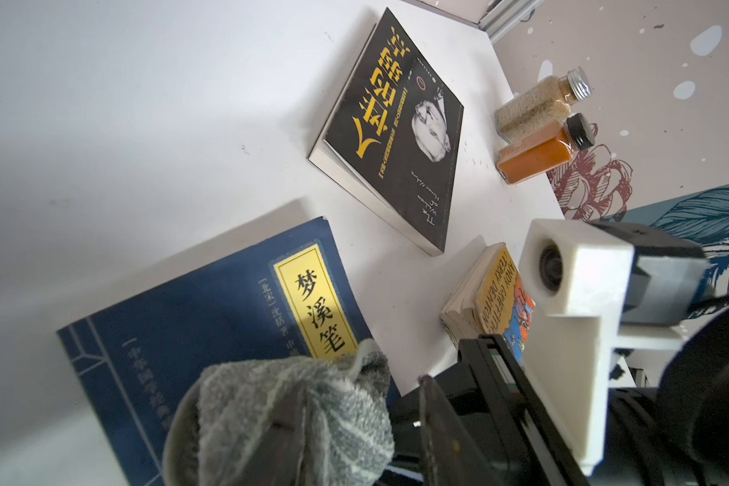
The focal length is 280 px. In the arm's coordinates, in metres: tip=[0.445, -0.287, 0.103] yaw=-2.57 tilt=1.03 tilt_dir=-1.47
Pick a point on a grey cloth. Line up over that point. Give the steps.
Grey cloth: pixel (337, 413)
Spot straight below the gripper: (344, 387)
Offset right in the picture ≈ -0.002 m
Offset up in the picture ≈ -0.008 m
Picture right, in the arm's axes = (cos(yaw), sin(yaw)) = (cos(-2.57), sin(-2.57)) = (-0.841, -0.541)
Picture up, in the arm's axes = (-sin(yaw), cos(yaw)) = (0.541, -0.841)
Move = offset right × picture right + offset up × picture up = -0.002 × (-0.841, -0.541) + (-0.008) × (0.541, -0.841) = (-0.003, 0.008) m
Target = tip + move = (0.445, -0.287) + (-0.003, 0.008) = (0.442, -0.279) m
Distance to move = √((-0.003)² + 0.008²) = 0.009 m
Lined up before moving (within 0.02 m)? 0.009 < 0.02, so yes
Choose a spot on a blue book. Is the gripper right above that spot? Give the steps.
Blue book: pixel (268, 304)
Spot straight below the gripper: (344, 387)
Offset right in the picture ≈ -0.013 m
Offset up in the picture ≈ 0.035 m
Picture right, in the arm's axes = (cos(yaw), sin(yaw)) = (cos(-2.57), sin(-2.57)) = (-0.841, -0.541)
Picture up, in the arm's axes = (-sin(yaw), cos(yaw)) = (0.541, -0.841)
Move = offset right × picture right + offset up × picture up = -0.013 × (-0.841, -0.541) + 0.035 × (0.541, -0.841) = (0.030, -0.022) m
Target = tip + move = (0.445, -0.287) + (0.030, -0.022) = (0.475, -0.309) m
Distance to move = √(0.030² + (-0.022)²) = 0.037 m
Lined up (within 0.02 m)? 0.037 ≥ 0.02, so no
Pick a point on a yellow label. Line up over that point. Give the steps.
Yellow label: pixel (309, 291)
Spot straight below the gripper: (344, 387)
Offset right in the picture ≈ 0.011 m (as if seen from straight overhead; perspective puts the point's pixel left of the landing spot)
Offset up in the picture ≈ 0.044 m
Picture right, in the arm's axes = (cos(yaw), sin(yaw)) = (cos(-2.57), sin(-2.57)) = (-0.841, -0.541)
Picture up, in the arm's axes = (-sin(yaw), cos(yaw)) = (0.541, -0.841)
Move = offset right × picture right + offset up × picture up = 0.011 × (-0.841, -0.541) + 0.044 × (0.541, -0.841) = (0.015, -0.043) m
Target = tip + move = (0.445, -0.287) + (0.015, -0.043) = (0.460, -0.330) m
Distance to move = √(0.015² + (-0.043)²) = 0.046 m
Lined up before moving (within 0.02 m)? 0.046 ≥ 0.02, so no
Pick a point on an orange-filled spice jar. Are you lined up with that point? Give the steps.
Orange-filled spice jar: pixel (546, 148)
Spot straight below the gripper: (344, 387)
Offset right in the picture ≈ 0.301 m
Offset up in the picture ≈ 0.240 m
Picture right, in the arm's axes = (cos(yaw), sin(yaw)) = (cos(-2.57), sin(-2.57)) = (-0.841, -0.541)
Picture up, in the arm's axes = (-sin(yaw), cos(yaw)) = (0.541, -0.841)
Move = offset right × picture right + offset up × picture up = 0.301 × (-0.841, -0.541) + 0.240 × (0.541, -0.841) = (-0.123, -0.365) m
Target = tip + move = (0.445, -0.287) + (-0.123, -0.365) = (0.322, -0.652) m
Distance to move = √((-0.123)² + (-0.365)²) = 0.385 m
Lined up (within 0.02 m)? 0.385 ≥ 0.02, so no
